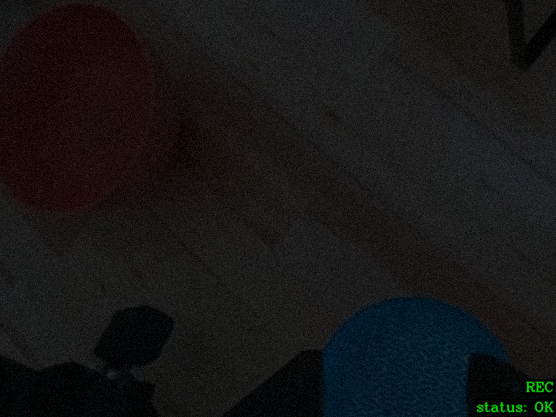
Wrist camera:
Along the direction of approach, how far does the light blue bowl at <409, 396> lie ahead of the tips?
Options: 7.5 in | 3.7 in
7.5 in
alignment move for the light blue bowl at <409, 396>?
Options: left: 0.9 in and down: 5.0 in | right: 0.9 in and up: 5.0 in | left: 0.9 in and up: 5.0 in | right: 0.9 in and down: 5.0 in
right: 0.9 in and down: 5.0 in
